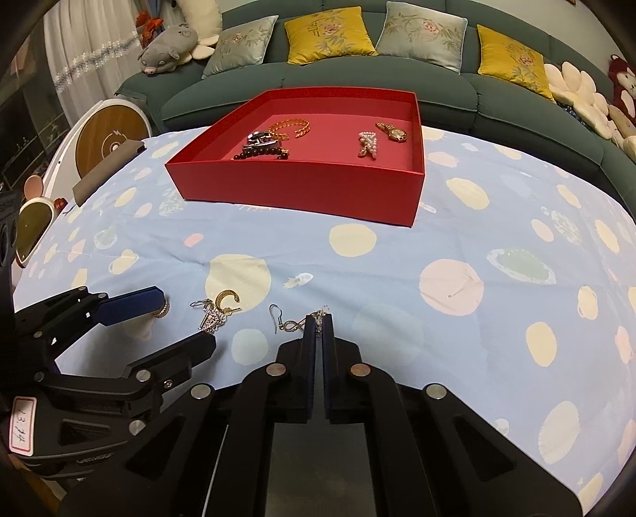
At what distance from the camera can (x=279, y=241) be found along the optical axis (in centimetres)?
18.5

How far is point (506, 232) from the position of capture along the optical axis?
16.6 centimetres

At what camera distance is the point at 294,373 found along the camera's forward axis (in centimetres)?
8.0

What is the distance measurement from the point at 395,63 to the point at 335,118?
714mm

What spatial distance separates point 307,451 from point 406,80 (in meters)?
0.916

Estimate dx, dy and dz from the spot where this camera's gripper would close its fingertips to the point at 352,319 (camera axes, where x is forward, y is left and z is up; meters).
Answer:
(0.011, -0.019, 0.000)

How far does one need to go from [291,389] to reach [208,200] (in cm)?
21.5

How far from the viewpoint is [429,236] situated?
0.565ft

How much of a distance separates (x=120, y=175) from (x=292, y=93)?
0.367 metres

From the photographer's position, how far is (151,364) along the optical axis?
8.5 cm

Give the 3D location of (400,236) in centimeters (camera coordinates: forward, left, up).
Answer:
(17.5, -6.1, 1.6)

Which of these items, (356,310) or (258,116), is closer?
(356,310)

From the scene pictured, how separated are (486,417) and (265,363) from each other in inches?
5.25

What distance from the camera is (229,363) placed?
0.428ft

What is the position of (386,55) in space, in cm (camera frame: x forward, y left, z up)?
(81.8, -31.8, 94.6)

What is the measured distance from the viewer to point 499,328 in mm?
121

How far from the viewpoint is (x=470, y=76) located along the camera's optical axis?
65.9 cm

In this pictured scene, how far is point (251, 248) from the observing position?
183 millimetres

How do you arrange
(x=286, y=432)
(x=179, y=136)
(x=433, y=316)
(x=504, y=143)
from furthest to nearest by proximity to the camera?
(x=504, y=143) → (x=179, y=136) → (x=433, y=316) → (x=286, y=432)

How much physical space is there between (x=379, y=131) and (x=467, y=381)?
0.301 m

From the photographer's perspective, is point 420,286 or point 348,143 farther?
point 348,143

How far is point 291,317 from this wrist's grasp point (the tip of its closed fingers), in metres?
0.024

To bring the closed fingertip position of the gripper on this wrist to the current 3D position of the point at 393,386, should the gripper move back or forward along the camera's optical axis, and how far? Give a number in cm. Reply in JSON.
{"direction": "back", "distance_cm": 6.0}

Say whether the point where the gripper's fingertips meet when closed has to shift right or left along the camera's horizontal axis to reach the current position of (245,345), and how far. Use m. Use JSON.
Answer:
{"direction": "left", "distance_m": 0.045}

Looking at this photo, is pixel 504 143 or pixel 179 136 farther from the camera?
pixel 504 143

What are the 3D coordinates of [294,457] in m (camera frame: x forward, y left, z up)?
(0.095, 0.012, -0.102)

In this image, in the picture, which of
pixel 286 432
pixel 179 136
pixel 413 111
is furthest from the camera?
pixel 179 136
